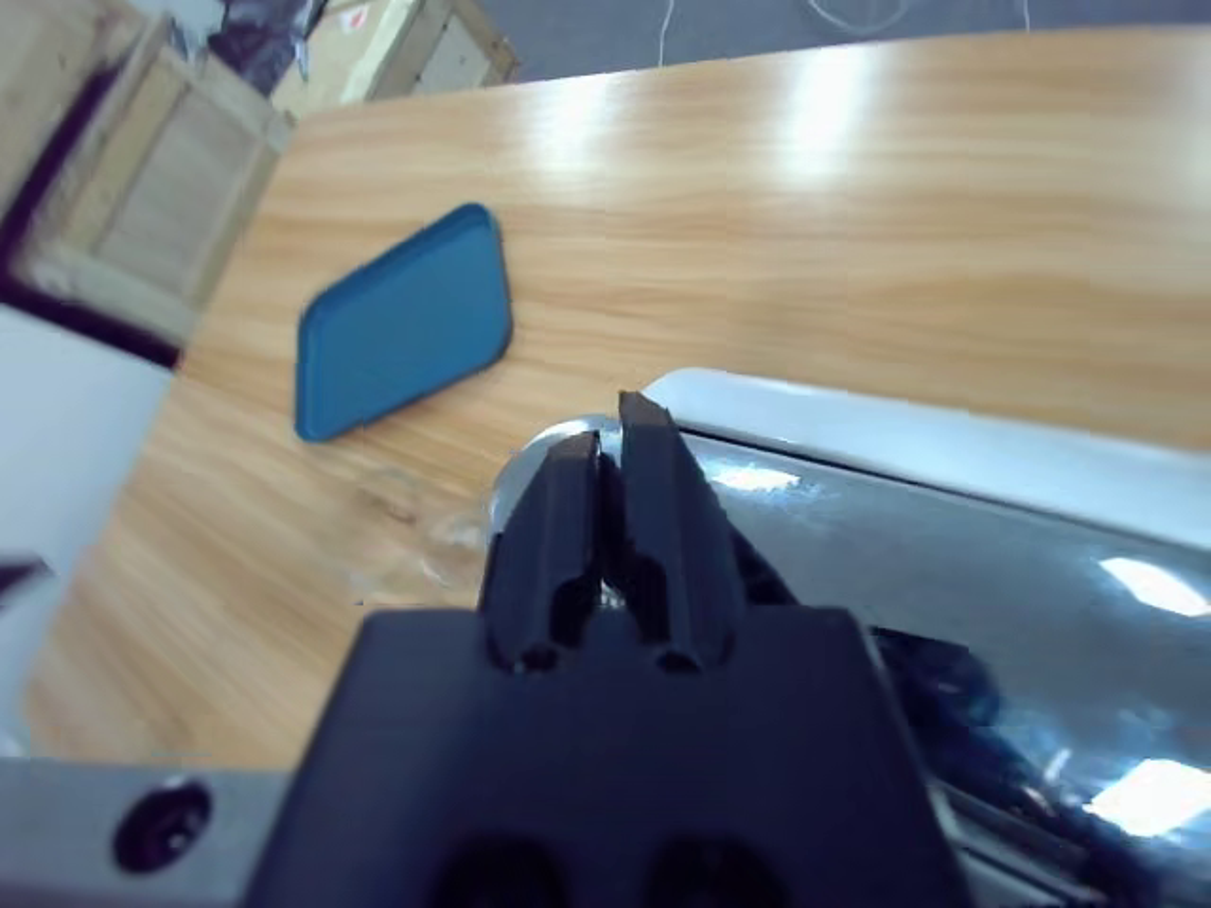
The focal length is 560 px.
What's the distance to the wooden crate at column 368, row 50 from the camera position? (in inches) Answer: 43.5 inches
